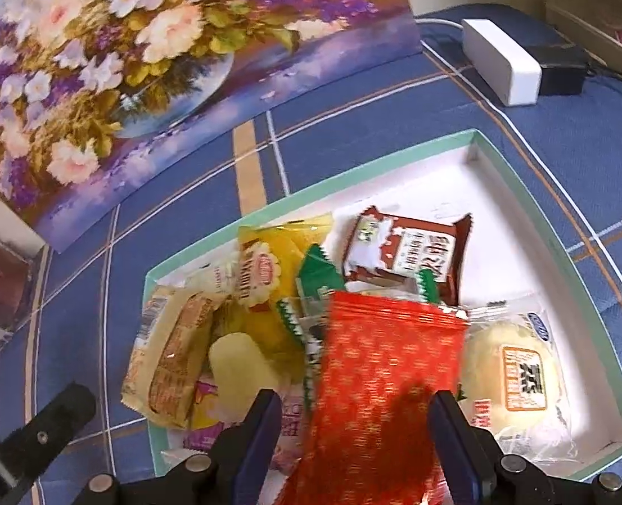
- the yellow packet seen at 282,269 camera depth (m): 0.203
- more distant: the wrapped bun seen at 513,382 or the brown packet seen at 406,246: brown packet
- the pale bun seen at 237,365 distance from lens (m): 0.177
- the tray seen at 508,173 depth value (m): 0.202
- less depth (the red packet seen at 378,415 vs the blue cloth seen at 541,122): red packet
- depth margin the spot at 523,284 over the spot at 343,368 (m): 0.052
